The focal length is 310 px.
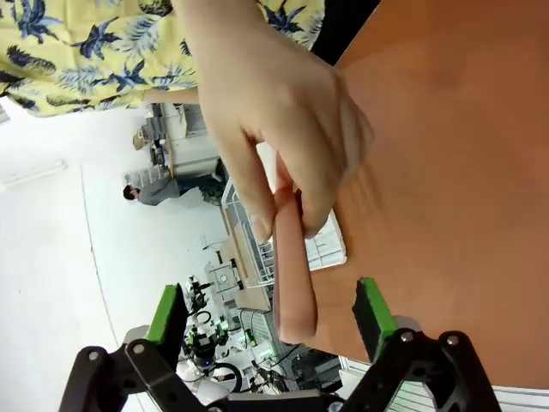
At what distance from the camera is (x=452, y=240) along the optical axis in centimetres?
38.0

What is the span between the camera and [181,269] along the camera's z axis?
5.47m

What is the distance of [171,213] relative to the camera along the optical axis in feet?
18.55

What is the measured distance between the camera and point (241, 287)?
240.1cm

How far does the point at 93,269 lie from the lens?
4.97 m

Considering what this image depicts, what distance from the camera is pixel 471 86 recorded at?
0.965 feet

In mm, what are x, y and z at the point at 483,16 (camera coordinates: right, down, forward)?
(235, -220, 241)

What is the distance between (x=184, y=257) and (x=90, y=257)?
180.8 cm

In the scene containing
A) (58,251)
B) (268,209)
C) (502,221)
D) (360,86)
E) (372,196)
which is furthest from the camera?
(58,251)

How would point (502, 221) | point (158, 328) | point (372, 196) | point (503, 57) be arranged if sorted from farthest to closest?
1. point (372, 196)
2. point (502, 221)
3. point (503, 57)
4. point (158, 328)

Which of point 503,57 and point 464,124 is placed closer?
point 503,57

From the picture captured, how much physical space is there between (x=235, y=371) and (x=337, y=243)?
0.60m

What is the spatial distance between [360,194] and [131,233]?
5.57 metres

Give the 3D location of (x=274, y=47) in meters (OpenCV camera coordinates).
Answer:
(-0.001, -0.101, 0.172)

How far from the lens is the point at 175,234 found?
559.3 centimetres

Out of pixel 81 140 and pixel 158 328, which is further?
pixel 81 140

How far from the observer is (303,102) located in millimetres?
170

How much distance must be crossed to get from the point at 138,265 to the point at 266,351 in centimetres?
419.0

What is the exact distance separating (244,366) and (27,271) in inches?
206.26

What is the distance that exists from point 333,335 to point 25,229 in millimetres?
6312

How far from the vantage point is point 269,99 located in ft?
0.55

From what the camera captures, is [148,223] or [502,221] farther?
[148,223]

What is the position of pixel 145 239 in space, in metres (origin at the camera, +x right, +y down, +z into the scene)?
(-2.398, 0.519, 5.393)
